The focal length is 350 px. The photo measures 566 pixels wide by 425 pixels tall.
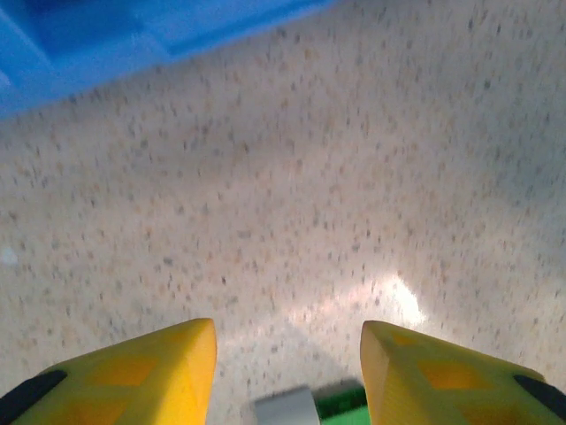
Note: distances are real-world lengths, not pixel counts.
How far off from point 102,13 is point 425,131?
152mm

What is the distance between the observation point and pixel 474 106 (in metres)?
0.182

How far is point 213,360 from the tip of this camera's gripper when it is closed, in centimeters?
2.0

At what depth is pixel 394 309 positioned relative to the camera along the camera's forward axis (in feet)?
0.636

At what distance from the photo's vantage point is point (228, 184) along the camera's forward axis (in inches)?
6.70

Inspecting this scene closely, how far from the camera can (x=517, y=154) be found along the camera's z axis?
19.0cm

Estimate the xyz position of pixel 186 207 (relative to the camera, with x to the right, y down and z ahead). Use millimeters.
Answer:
(-47, -2, 169)

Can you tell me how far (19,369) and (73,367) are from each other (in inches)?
5.82

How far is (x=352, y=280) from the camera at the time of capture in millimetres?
187

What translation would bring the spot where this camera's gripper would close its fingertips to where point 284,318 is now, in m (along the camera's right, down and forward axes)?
(-0.001, 0.023, 0.092)

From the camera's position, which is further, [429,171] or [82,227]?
[429,171]

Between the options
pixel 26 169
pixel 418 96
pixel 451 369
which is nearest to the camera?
pixel 451 369

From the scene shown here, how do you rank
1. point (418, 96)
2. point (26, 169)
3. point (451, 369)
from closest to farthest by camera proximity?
point (451, 369) < point (26, 169) < point (418, 96)

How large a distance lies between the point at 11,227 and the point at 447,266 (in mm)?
224

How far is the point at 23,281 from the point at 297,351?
142 mm

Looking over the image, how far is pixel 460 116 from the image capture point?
18.2 cm

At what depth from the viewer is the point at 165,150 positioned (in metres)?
0.164

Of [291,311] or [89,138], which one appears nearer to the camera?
[89,138]

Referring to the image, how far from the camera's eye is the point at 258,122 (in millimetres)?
168

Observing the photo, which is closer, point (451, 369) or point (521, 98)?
point (451, 369)

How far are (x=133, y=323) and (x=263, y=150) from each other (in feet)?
0.361

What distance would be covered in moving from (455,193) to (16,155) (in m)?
0.219

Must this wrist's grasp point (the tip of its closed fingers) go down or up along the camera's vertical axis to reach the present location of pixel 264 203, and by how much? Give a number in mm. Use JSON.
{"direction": "up", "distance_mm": 39}

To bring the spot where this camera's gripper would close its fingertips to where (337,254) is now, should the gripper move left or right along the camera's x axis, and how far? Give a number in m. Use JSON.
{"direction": "right", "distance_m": 0.028}

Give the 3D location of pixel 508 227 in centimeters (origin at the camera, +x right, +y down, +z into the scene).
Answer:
(13.0, 0.9, 19.6)

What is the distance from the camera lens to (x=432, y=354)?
0.070 metres

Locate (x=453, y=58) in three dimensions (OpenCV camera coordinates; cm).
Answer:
(8.8, -7.9, 17.6)
